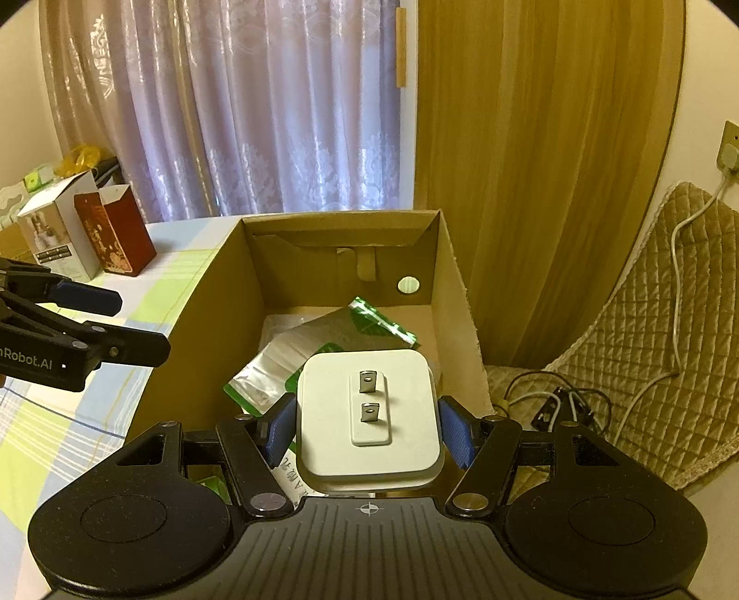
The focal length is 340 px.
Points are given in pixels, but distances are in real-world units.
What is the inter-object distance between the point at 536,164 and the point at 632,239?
0.998 feet

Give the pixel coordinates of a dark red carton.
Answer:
[116, 236]

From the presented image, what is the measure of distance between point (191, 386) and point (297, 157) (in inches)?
52.84

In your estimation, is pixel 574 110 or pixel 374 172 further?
pixel 374 172

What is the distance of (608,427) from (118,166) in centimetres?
205.3

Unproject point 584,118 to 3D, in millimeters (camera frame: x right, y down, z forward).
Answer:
(363, -337, 422)

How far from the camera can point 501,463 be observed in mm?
70

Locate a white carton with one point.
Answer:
(56, 236)

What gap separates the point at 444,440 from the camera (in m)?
0.118

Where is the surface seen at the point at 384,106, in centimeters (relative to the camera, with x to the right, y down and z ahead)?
(6.4, -81.6, 114.8)

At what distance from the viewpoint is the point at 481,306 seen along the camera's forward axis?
740 millimetres

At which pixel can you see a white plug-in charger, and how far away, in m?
(370,416), 0.116 m

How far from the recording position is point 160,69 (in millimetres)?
940

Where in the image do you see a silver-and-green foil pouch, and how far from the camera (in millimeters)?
(324, 337), 283 millimeters

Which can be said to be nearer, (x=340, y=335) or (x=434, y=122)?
(x=340, y=335)

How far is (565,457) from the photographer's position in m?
0.067

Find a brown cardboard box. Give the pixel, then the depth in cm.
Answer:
(208, 323), 27.5 cm

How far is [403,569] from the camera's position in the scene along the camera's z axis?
0.136 feet

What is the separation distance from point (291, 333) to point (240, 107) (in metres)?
1.332

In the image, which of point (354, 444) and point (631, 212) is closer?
point (354, 444)

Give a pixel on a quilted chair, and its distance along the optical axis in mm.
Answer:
(665, 323), 416 mm

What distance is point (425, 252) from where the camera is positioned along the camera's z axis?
35.9cm

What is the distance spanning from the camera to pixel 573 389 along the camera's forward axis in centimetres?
64.3
